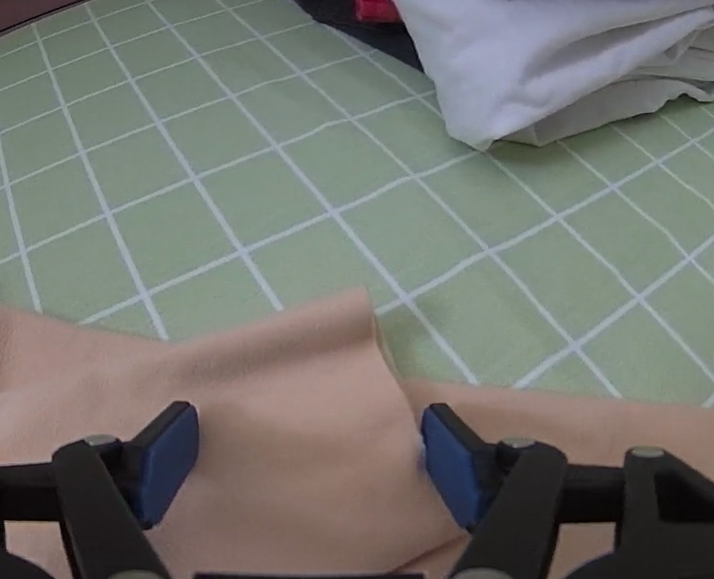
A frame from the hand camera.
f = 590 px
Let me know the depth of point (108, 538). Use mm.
About 63 mm.
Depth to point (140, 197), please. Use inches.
That's 8.9 in.
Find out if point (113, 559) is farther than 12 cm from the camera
no
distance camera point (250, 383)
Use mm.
166 mm from the camera.
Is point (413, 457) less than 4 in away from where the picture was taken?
no
